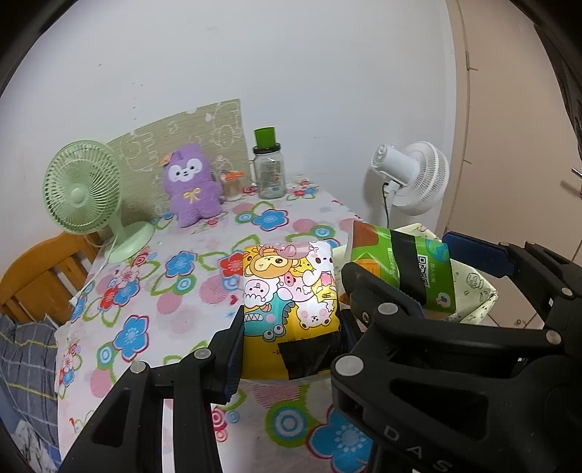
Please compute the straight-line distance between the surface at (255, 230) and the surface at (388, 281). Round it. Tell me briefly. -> Between the surface at (255, 230) and the surface at (388, 281), the distance is 40 centimeters.
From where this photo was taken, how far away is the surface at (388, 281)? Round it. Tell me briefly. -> Looking through the camera, the surface at (388, 281) is about 11 centimeters away.
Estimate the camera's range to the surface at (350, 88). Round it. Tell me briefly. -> The surface at (350, 88) lies at roughly 60 centimeters from the camera.
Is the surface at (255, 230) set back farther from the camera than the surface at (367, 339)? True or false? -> true
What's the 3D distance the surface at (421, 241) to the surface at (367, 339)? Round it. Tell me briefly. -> The Euclidean distance from the surface at (421, 241) to the surface at (367, 339) measures 9 centimeters.
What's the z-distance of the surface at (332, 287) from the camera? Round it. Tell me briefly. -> Looking through the camera, the surface at (332, 287) is about 11 centimeters away.
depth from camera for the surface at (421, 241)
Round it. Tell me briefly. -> The distance from the camera to the surface at (421, 241) is 13 centimeters.
